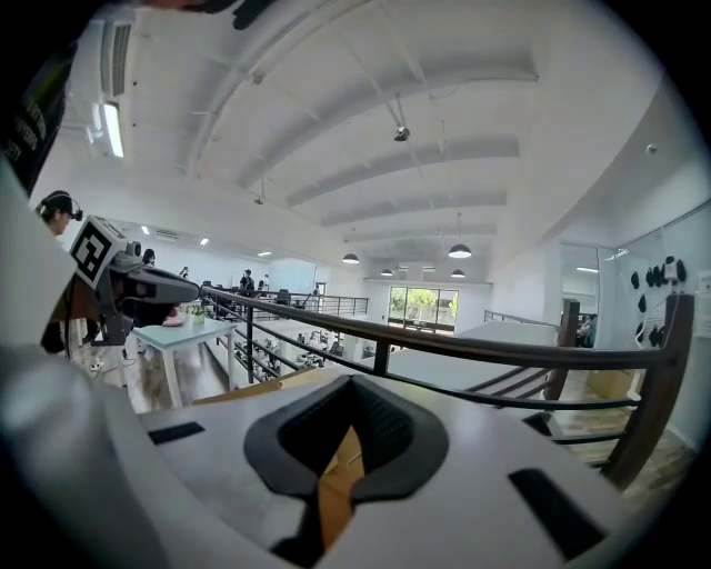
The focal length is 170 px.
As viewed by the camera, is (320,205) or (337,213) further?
(337,213)

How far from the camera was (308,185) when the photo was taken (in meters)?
3.757

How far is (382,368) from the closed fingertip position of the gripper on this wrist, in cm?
70.7

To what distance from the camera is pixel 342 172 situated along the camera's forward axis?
3.286 meters

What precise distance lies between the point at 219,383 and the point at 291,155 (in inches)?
144.55

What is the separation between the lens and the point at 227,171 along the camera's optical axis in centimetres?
278.1

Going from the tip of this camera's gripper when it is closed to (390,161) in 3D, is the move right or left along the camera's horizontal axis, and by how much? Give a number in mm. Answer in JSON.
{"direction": "right", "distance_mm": 721}

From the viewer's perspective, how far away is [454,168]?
2.541m

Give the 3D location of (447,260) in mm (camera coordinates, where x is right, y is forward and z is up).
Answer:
(3366, 5624, 1088)

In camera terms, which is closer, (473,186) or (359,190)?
(473,186)

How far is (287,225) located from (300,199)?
92.2 cm

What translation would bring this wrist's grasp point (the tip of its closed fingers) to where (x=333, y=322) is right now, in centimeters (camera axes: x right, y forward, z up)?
(-10.4, 77.4, -12.0)

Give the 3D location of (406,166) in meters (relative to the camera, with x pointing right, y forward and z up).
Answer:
(0.979, 2.705, 2.372)

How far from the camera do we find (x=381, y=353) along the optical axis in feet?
2.423

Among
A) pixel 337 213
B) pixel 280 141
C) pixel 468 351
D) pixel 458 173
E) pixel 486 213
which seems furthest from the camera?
pixel 337 213

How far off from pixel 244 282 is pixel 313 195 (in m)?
3.355

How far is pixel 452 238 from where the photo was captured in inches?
196.71

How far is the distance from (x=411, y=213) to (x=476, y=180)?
187.4 centimetres

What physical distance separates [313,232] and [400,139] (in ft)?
14.315

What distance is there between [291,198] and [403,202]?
10.384 feet

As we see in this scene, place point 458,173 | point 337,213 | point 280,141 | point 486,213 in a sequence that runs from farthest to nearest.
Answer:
1. point 337,213
2. point 486,213
3. point 458,173
4. point 280,141

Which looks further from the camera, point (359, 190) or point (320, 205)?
point (320, 205)

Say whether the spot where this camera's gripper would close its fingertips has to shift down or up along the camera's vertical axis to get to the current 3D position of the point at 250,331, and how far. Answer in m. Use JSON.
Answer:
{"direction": "down", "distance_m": 0.358}

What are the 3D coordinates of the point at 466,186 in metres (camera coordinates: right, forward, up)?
(2.448, 2.951, 2.296)

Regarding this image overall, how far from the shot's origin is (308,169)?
316.2 centimetres

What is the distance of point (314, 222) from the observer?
17.519 feet

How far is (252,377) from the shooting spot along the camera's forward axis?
1.492 metres
